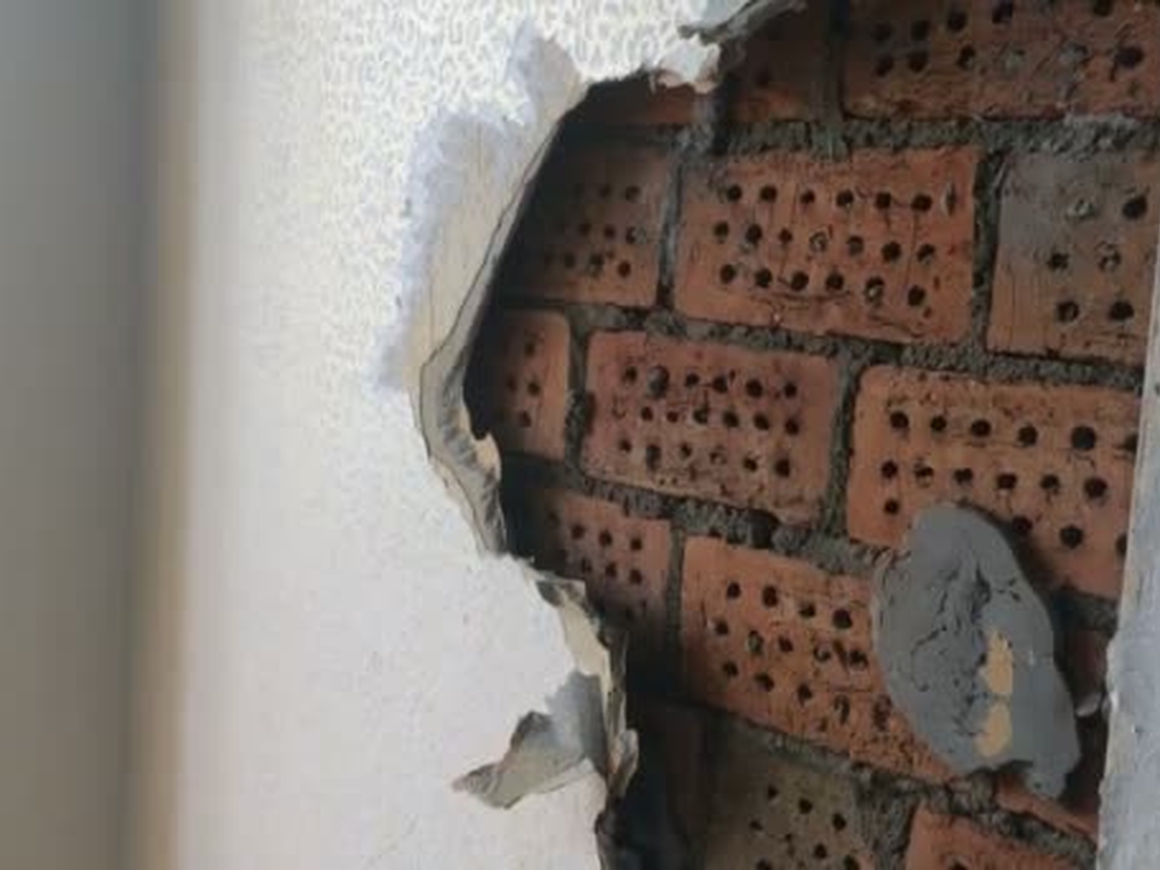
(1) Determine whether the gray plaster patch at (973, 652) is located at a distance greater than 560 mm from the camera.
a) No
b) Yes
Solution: b) Yes
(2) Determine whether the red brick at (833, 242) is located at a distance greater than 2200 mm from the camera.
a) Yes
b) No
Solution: b) No
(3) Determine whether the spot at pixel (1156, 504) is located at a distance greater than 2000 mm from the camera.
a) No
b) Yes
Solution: a) No
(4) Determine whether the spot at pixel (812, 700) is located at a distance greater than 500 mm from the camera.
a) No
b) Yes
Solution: b) Yes
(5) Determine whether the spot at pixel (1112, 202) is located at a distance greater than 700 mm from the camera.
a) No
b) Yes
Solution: b) Yes
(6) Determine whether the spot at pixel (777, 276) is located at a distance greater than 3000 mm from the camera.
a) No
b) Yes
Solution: a) No
